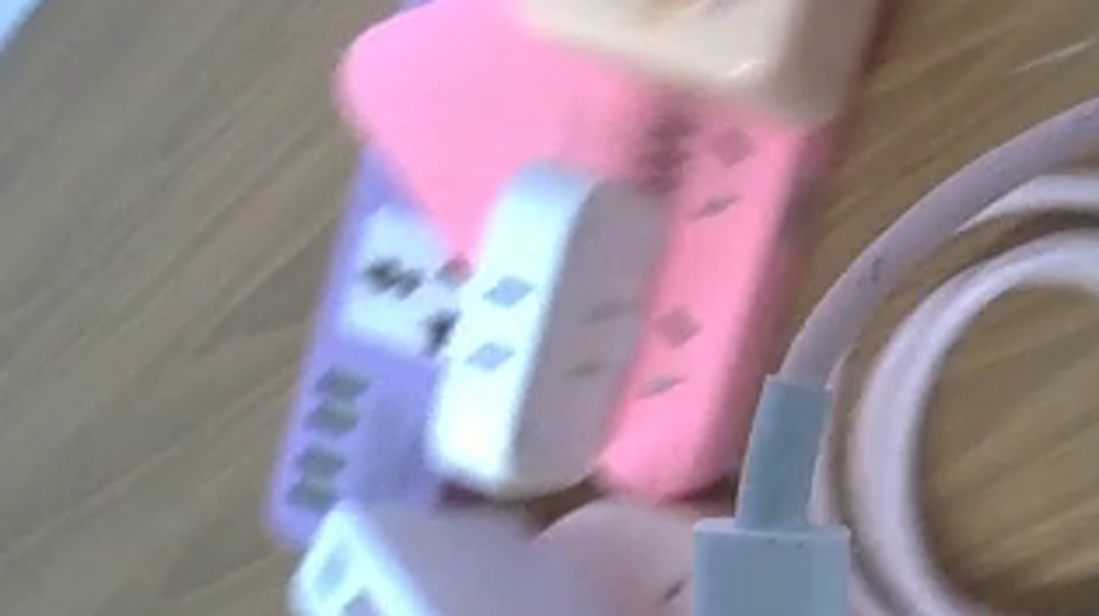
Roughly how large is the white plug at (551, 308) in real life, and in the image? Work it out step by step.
Actual size ≈ 6.4 cm
Opposite edges: (492, 496), (593, 176)
Apparent size = √((593 − 492)² + (496 − 176)²) = 336 px
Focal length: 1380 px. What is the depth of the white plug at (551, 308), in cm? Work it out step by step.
Distance = focal length × actual size / apparent size = 1380 × 6.4 / 336 = 26.3 cm
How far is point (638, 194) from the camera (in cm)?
28.1
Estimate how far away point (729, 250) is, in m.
0.303
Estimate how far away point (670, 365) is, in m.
0.306
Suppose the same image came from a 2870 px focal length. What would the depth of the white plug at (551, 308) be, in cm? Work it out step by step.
Distance = focal length × actual size / apparent size = 2870 × 6.4 / 336 = 54.7 cm
